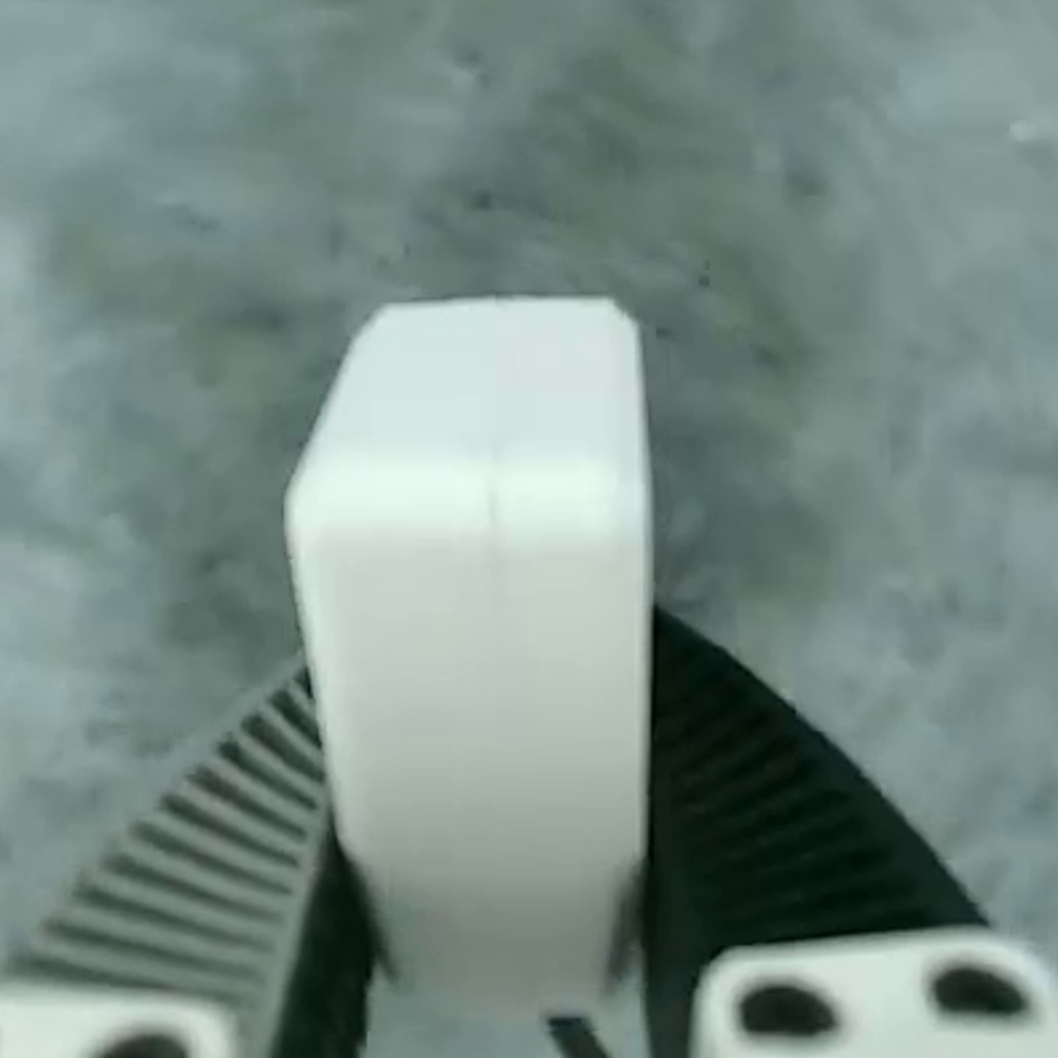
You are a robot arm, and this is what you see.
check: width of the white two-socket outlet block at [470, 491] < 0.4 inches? No.
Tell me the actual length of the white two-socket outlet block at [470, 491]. 2.2 inches.
